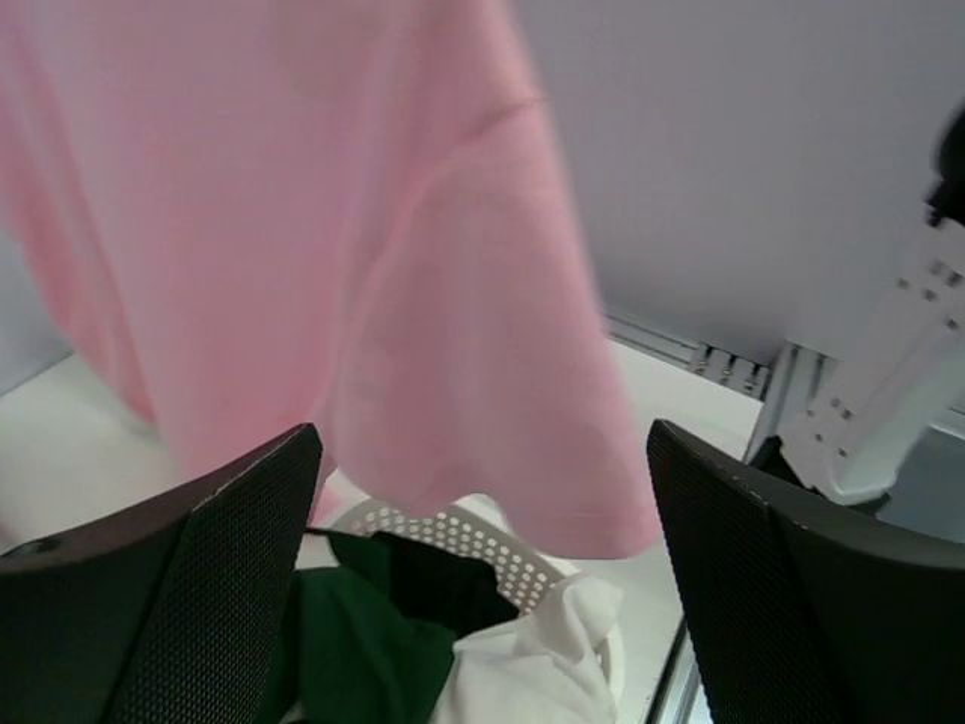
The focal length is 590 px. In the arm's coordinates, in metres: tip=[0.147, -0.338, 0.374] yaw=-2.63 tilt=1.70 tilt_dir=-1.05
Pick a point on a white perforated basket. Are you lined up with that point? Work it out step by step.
White perforated basket: at (460, 531)
Spot straight below the gripper: below the image
Gap right in the image ≈ -0.013 m
Gap up in the image ≈ 0.151 m
Image right, in the arm's axes = (cos(yaw), sin(yaw)) = (cos(-2.63), sin(-2.63)) = (-0.872, -0.490)
Image up, in the arm's axes = (-sin(yaw), cos(yaw)) = (0.490, -0.872)
Move = gap right × image right + gap up × image up = -0.013 × (-0.872, -0.490) + 0.151 × (0.490, -0.872) = (0.085, -0.125) m
Target = tip + move = (0.147, -0.338) + (0.085, -0.125) = (0.232, -0.463) m
Distance to move = √(0.085² + (-0.125)²) = 0.151 m
Lined up (within 0.02 m)? 0.151 ≥ 0.02, so no
